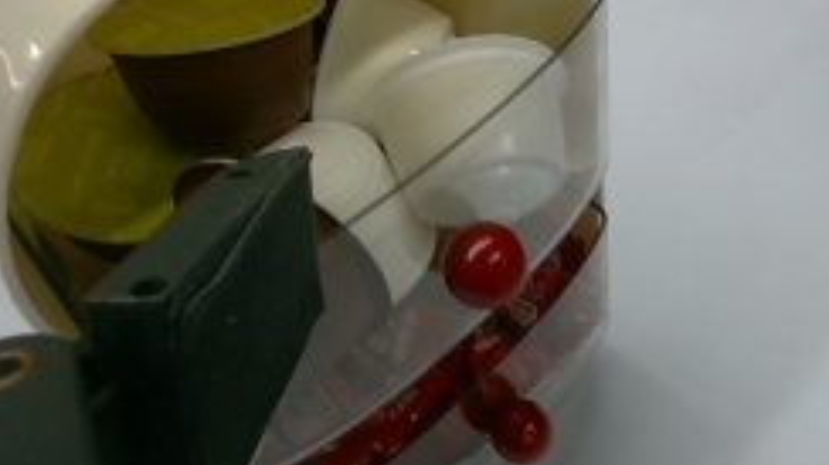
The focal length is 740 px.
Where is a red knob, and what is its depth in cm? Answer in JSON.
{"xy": [484, 259], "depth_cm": 14.4}
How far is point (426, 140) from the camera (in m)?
0.160
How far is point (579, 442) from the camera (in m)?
0.258
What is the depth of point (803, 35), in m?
0.404
